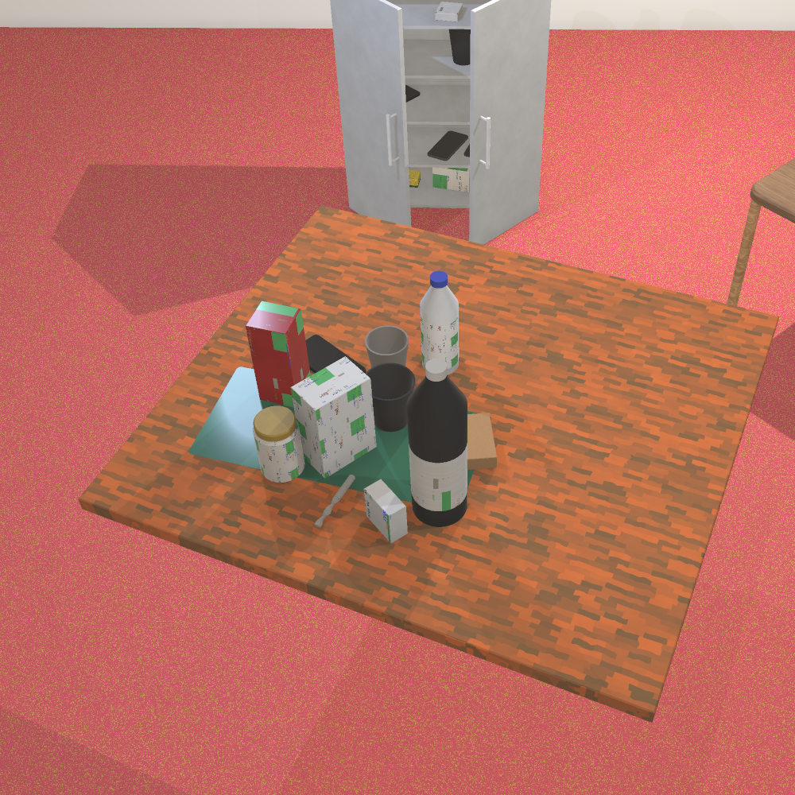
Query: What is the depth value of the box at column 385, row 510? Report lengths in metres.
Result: Approx. 1.61 m
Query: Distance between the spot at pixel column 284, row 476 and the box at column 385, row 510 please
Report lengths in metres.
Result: Approx. 0.21 m
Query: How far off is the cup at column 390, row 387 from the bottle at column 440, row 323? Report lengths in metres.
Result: Approx. 0.14 m
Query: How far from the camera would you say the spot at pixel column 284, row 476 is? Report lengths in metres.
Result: Approx. 1.74 m
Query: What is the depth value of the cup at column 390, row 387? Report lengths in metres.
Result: Approx. 1.83 m
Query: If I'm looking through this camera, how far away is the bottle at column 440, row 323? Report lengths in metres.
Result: Approx. 1.82 m
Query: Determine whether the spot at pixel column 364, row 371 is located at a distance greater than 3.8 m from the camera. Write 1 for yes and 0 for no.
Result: 0
